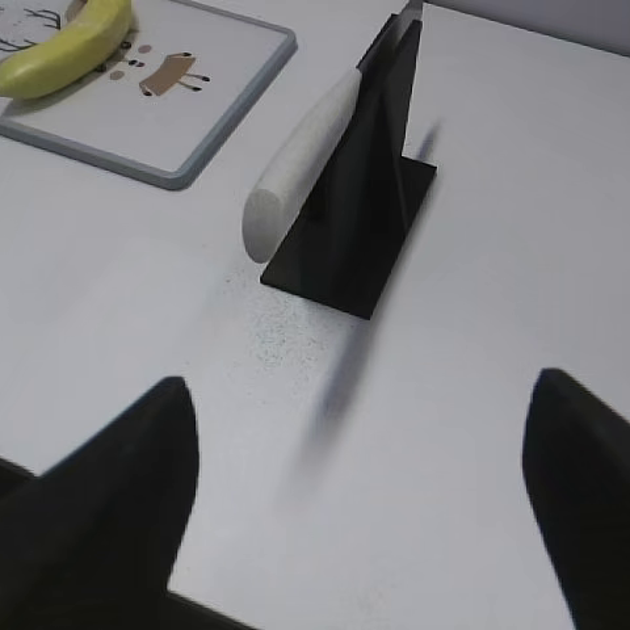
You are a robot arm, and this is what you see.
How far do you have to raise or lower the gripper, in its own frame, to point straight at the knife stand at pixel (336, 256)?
The gripper should go 0.070 meters down.
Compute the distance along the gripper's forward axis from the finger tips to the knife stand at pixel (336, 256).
Close to 0.267 meters.
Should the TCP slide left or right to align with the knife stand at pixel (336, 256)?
Left, as far as I can tell.
